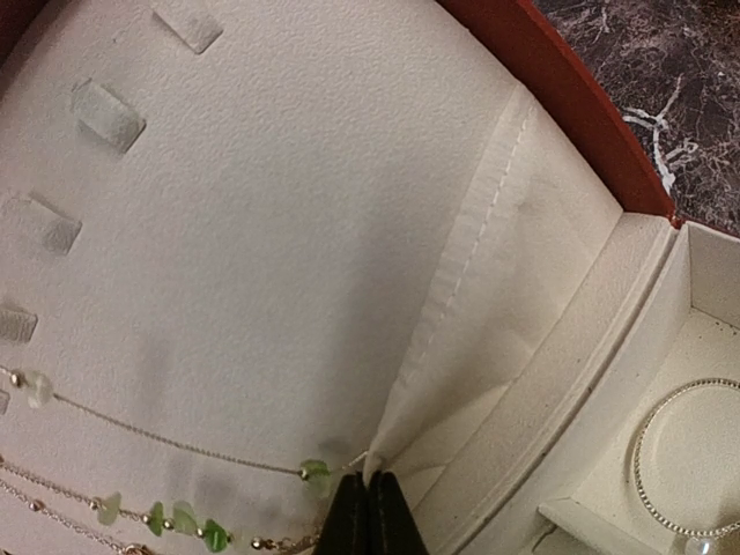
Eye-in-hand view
[INFO] camera range to the point at column 674, row 123: 0.159 m
[INFO] camera range to the point at column 516, row 331: 0.104 m
[INFO] camera range to the point at column 627, row 161: 0.089 m
